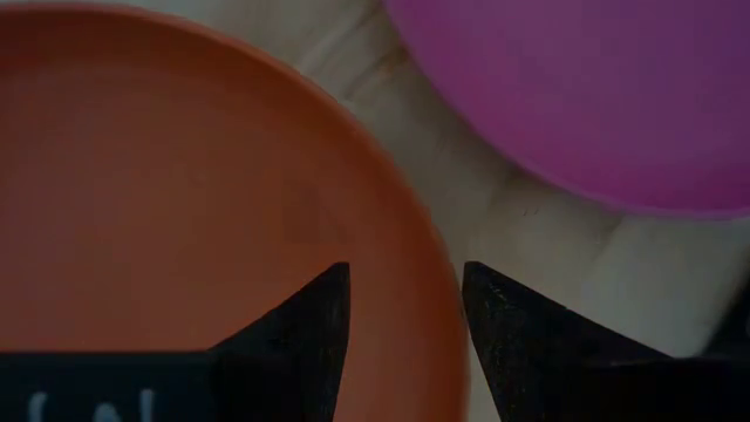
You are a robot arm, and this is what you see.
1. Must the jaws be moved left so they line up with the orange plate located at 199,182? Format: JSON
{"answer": true}
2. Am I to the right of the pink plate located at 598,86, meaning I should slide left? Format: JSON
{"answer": false}
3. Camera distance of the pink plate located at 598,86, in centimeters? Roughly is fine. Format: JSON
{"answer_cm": 13}
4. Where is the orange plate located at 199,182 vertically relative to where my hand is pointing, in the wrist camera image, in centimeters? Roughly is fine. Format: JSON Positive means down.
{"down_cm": -2}
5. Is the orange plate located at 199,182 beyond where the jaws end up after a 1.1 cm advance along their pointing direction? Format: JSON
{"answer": true}
